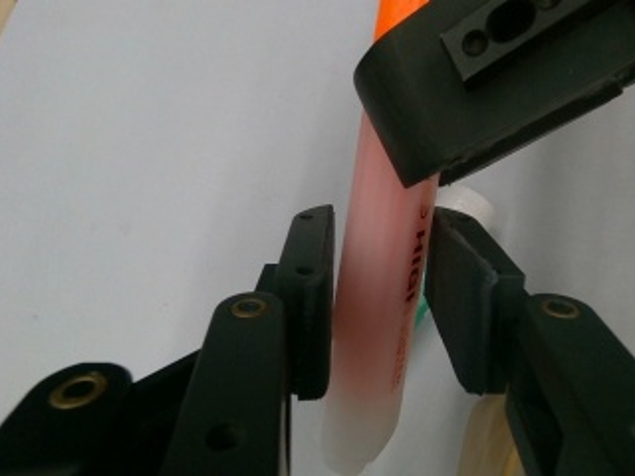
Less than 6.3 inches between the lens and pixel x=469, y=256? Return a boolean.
True
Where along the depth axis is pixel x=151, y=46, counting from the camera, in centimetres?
Somewhere near 27 centimetres.
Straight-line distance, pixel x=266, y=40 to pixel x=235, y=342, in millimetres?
It's about 226 millimetres.
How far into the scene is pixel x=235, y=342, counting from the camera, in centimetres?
Roughly 7 centimetres from the viewpoint.
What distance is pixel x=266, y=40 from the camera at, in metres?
Around 0.25 metres.
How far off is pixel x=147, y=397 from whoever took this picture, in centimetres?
Its depth is about 7 centimetres.
